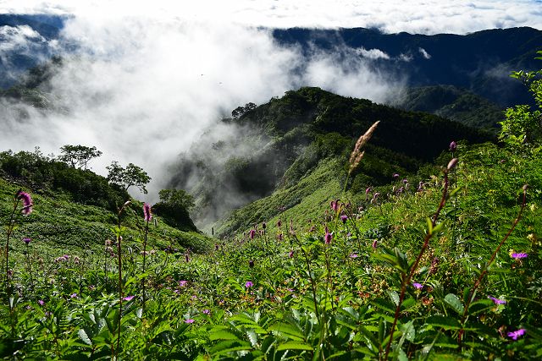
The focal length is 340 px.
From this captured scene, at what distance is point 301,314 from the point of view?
218 cm

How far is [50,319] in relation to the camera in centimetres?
234

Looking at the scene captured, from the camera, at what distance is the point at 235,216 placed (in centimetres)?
7456

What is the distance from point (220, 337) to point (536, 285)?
6.07 ft

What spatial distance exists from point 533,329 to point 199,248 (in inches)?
1514

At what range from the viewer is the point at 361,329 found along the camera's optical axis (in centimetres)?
136

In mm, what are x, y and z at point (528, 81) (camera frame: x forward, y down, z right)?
(8188, -2395, 6214)

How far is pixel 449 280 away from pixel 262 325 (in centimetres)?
168

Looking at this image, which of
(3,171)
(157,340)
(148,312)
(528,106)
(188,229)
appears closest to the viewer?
(157,340)

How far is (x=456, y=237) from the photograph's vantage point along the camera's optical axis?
14.2ft

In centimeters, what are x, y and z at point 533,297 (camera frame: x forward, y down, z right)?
(190, 66, 148)

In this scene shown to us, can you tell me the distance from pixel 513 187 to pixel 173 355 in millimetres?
4565

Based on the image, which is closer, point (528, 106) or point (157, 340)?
point (157, 340)

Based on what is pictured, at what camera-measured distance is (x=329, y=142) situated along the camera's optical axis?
3061 inches

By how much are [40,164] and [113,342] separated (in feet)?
181

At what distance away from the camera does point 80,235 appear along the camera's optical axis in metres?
26.8

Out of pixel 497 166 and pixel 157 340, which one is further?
pixel 497 166

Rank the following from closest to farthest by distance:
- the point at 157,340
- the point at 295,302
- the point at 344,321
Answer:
1. the point at 344,321
2. the point at 157,340
3. the point at 295,302

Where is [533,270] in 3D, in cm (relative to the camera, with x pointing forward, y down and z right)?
(227, 60, 176)

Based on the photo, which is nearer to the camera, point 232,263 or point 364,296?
point 364,296

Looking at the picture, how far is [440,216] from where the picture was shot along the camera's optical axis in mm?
6168

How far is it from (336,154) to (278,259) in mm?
65510

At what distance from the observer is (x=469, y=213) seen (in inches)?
210
